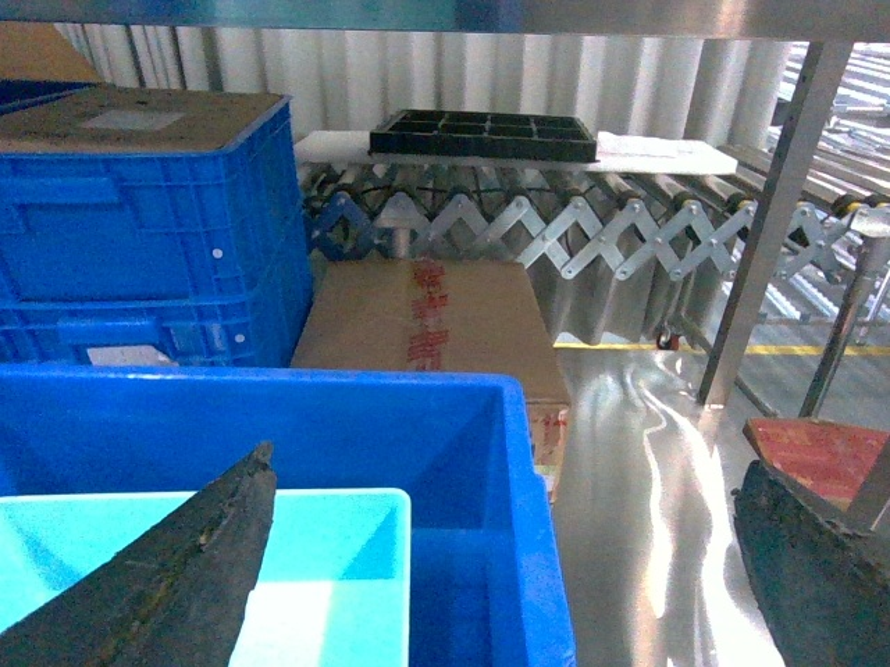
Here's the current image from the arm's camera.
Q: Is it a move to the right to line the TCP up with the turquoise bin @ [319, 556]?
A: No
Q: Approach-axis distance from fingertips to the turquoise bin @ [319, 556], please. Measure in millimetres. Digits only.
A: 232
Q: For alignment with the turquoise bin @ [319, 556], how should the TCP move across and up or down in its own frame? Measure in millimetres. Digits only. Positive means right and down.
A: [-123, 312]
